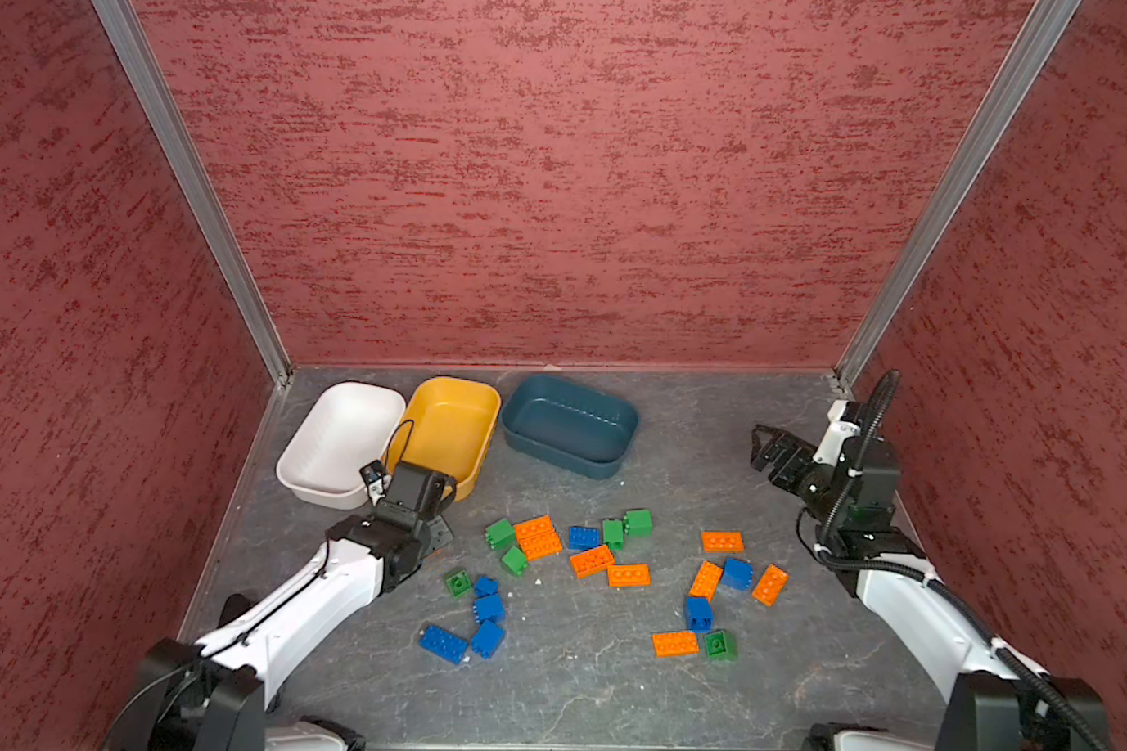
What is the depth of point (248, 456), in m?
1.163
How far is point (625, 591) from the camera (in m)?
0.938
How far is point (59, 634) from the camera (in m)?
0.700
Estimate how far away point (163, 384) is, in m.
0.888
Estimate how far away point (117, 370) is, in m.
0.795
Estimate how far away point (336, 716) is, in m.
0.820
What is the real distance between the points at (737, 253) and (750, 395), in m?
0.303
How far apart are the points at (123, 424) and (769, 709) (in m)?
0.975
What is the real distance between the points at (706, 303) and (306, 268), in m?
0.751
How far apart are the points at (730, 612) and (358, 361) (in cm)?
88.9
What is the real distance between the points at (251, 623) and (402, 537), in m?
0.178
